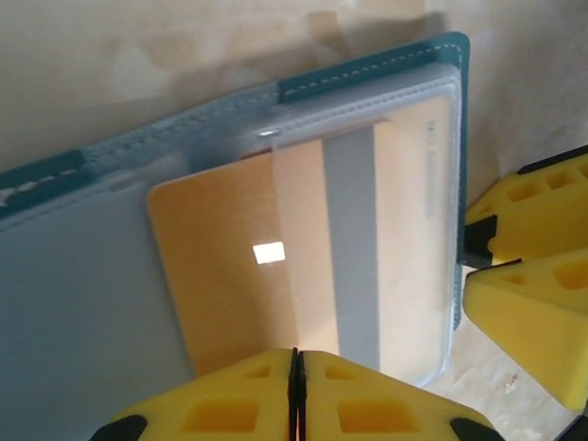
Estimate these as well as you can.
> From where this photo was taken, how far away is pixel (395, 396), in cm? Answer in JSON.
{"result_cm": 7}
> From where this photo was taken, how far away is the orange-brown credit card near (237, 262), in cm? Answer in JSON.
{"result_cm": 9}
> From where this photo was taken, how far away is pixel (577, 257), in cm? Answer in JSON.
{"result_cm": 12}
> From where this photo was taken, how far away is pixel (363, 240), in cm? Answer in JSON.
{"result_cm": 10}
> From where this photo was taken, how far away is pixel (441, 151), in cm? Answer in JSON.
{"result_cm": 10}
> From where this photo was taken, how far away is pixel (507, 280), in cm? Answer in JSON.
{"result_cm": 12}
